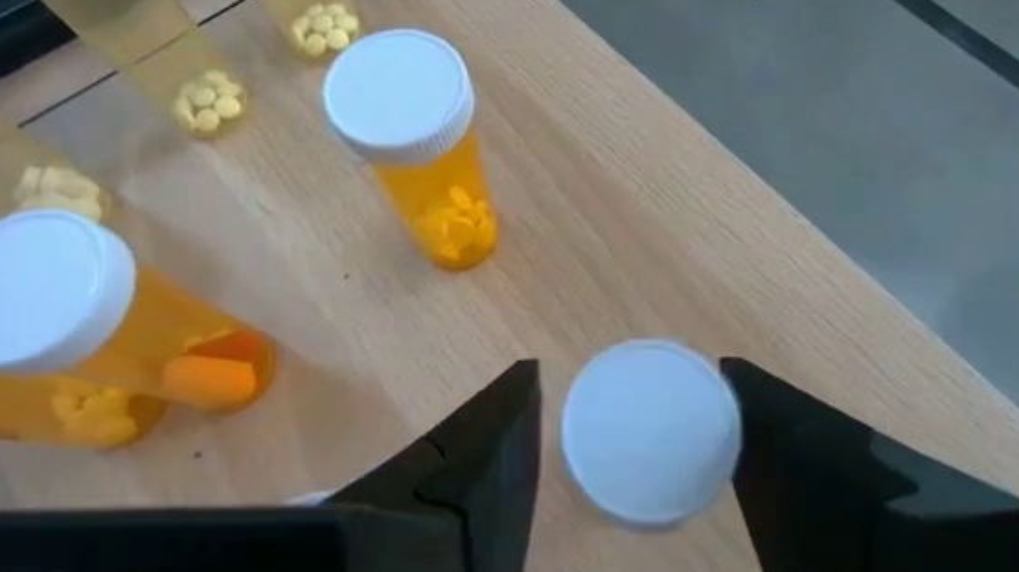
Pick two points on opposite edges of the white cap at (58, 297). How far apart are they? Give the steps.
Physical size ~ 2.7 cm
Opposite edges: (58, 210), (58, 370)
Size in the image = 370 - 210 = 160 px
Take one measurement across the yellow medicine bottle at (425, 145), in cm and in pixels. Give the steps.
Physical size ~ 2.3 cm
Opposite edges: (380, 179), (473, 111)
Size in the image = sqrt((473 - 380)**2 + (179 - 111)**2) = 115 px
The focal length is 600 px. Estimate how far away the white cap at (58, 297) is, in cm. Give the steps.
Depth = focal length * physical size / size in the image = 600 * 2.7 / 160 = 10.1 cm
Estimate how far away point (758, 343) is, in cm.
15.6
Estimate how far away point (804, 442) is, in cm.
7.4
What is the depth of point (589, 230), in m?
0.165
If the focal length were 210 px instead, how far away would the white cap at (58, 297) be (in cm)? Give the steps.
Depth = focal length * physical size / size in the image = 210 * 2.7 / 160 = 3.5 cm
